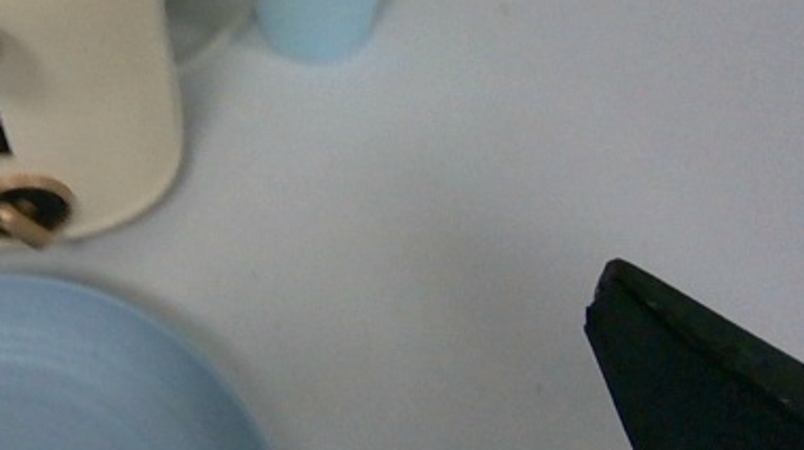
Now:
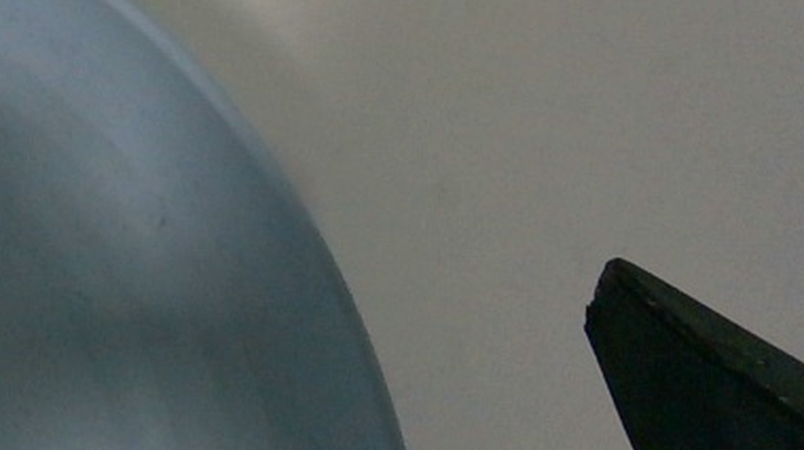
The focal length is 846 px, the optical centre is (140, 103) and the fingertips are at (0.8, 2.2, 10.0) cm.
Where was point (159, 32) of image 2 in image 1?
[210, 372]
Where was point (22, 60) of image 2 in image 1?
[147, 382]
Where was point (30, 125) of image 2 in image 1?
[149, 416]
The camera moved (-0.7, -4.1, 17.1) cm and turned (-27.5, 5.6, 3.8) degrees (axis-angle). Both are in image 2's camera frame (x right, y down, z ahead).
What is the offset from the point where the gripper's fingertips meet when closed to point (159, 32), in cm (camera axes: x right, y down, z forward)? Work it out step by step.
Same point in image 1: (210, 372)
Lens distortion: too large to triangulate
Depth by eye ≈ 12.4 cm
Right of the camera = (x - centre x) × depth / focal length = (159 - 140) × 12.4 / 846 = 0.3 cm
Down from the camera = (y - centre y) × depth / focal length = (32 - 103) × 12.4 / 846 = -1.0 cm
Offset = (right, down, depth) - fingertips = (0.3, -1.0, 12.4) - (0.8, 2.2, 10.0) = (-0.5, -3.2, 2.4) cm
Between the fingers? no
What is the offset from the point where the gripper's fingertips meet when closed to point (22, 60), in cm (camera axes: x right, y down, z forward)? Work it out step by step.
Same point in image 1: (147, 382)
Lens distortion: too large to triangulate
Depth by eye ≈ 13.4 cm
Right of the camera = (x - centre x) × depth / focal length = (22 - 140) × 13.4 / 846 = -1.9 cm
Down from the camera = (y - centre y) × depth / focal length = (60 - 103) × 13.4 / 846 = -0.7 cm
Offset = (right, down, depth) - fingertips = (-1.9, -0.7, 13.4) - (0.8, 2.2, 10.0) = (-2.7, -2.9, 3.4) cm
Between the fingers? no
